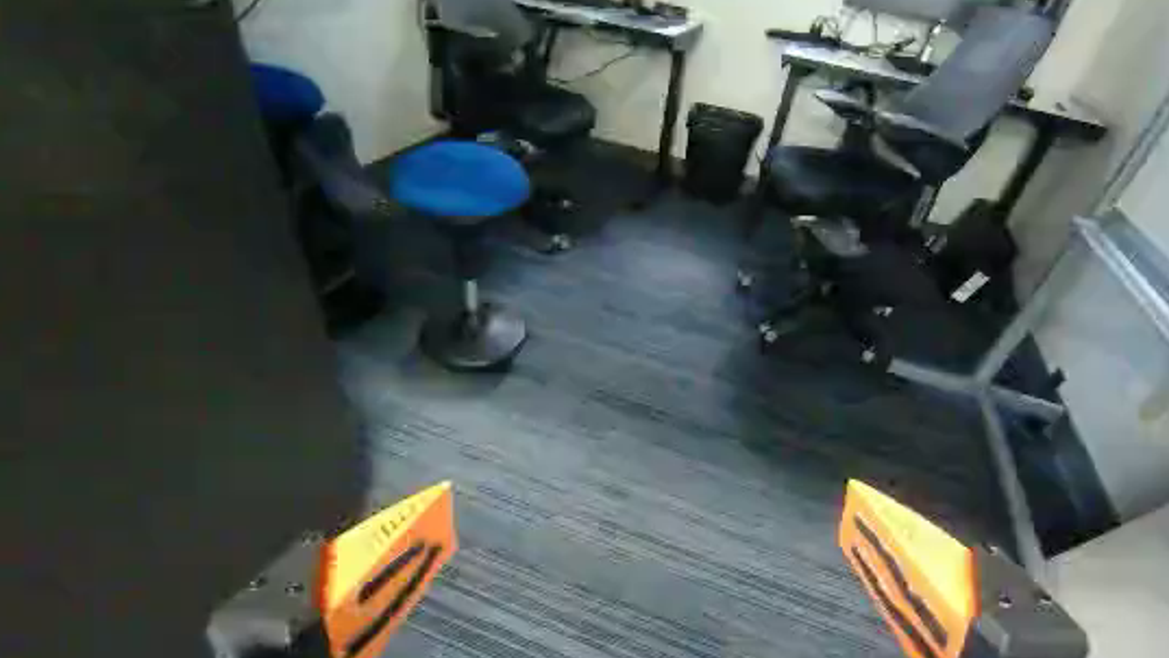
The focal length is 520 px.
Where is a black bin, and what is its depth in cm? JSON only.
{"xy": [723, 153], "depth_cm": 254.7}
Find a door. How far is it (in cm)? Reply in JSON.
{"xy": [114, 314], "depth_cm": 48.4}
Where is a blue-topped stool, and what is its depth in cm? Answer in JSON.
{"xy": [458, 179], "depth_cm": 123.9}
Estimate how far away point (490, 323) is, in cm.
157.0
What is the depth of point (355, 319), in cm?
162.2
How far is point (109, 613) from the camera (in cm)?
50.0
